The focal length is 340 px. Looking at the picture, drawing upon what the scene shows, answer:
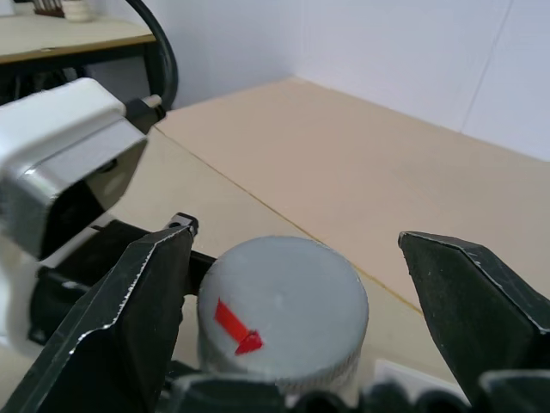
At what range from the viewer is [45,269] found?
120 mm

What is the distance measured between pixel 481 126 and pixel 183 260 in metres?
0.625

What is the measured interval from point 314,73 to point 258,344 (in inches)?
30.22

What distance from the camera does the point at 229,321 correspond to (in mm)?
95

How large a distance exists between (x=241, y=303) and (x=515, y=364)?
0.211ft

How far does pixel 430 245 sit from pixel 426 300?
15mm

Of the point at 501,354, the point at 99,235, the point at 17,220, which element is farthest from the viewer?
the point at 99,235

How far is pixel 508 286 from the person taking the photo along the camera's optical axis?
0.210 feet

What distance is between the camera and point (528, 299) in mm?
61

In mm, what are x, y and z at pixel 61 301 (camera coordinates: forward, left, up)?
(119, 74, -34)

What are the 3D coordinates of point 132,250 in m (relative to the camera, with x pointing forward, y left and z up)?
(0.074, 0.030, -0.010)

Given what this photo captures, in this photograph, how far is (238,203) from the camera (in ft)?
1.404

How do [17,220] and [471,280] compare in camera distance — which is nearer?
[471,280]

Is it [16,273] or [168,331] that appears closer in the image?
[168,331]

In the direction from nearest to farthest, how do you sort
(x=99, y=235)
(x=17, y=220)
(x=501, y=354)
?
(x=501, y=354) < (x=17, y=220) < (x=99, y=235)

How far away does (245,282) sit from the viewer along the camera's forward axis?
10.3 centimetres

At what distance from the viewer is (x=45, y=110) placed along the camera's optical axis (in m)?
0.100

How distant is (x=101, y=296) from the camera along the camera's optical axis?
0.063m

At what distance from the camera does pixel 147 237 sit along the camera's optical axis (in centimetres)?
8.3

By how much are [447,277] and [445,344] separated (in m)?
0.016

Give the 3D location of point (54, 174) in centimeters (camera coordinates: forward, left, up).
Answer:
(9.3, 6.0, 0.9)

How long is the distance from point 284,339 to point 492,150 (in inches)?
23.50

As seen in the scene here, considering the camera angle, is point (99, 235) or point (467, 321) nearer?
point (467, 321)
